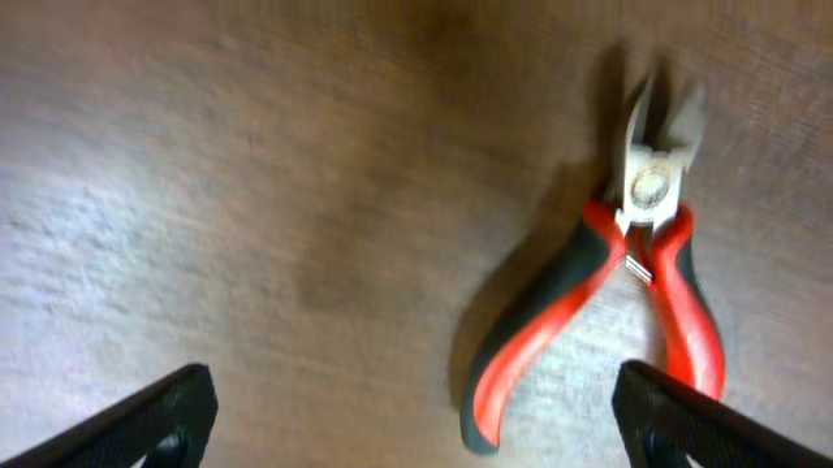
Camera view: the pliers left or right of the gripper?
right
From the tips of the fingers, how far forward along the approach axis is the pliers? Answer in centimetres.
1.0
